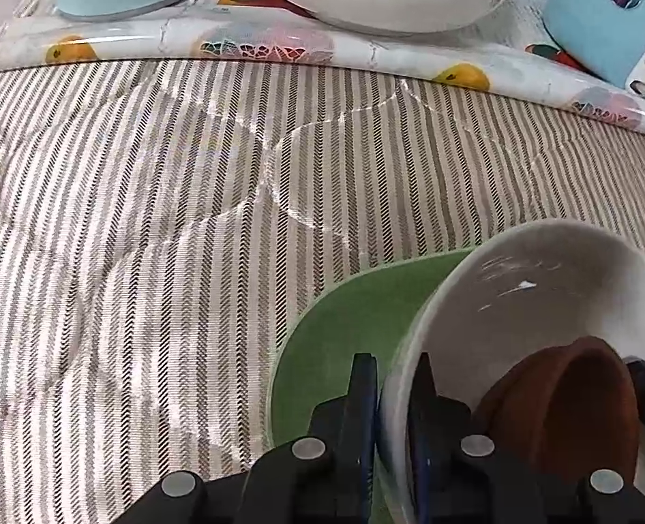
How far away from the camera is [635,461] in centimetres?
9.9

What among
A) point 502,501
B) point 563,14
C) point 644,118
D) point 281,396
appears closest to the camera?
point 502,501

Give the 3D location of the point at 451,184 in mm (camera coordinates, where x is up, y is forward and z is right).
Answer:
(41, 211, 67)

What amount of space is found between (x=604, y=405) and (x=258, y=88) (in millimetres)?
225

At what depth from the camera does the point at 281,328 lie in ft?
0.554

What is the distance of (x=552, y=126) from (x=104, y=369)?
30.1cm

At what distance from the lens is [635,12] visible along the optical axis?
0.220 metres

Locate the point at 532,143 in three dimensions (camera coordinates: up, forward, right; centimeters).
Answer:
(7.7, 23.7, 13.2)

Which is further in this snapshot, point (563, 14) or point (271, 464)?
point (563, 14)

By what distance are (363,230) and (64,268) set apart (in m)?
0.142

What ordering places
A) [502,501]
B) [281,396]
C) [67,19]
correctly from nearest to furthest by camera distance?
[502,501], [281,396], [67,19]

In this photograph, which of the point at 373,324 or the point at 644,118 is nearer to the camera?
the point at 373,324

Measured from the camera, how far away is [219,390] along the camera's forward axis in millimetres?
154

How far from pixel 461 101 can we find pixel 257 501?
9.80 inches

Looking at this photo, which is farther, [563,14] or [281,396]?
[563,14]

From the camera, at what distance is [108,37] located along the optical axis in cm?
20.3

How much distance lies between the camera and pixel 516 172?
0.736 ft

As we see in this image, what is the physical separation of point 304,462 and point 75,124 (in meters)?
0.215

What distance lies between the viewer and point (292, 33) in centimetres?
21.8

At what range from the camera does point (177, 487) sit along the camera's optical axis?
6.9 centimetres

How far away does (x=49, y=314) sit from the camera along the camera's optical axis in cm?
15.5

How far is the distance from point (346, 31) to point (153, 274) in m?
0.176

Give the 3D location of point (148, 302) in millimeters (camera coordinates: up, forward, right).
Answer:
(-17, 165, -74)
